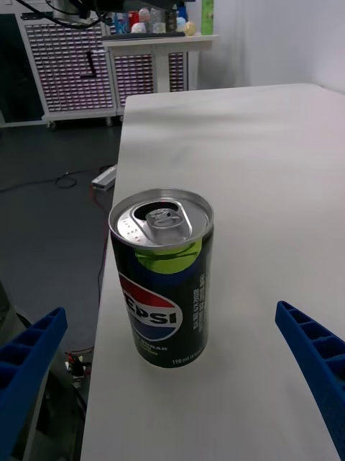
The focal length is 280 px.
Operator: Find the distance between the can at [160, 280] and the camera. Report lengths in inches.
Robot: 5.2 inches.
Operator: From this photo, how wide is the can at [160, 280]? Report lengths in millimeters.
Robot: 46 millimeters.
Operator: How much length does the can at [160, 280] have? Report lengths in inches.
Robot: 4.4 inches.
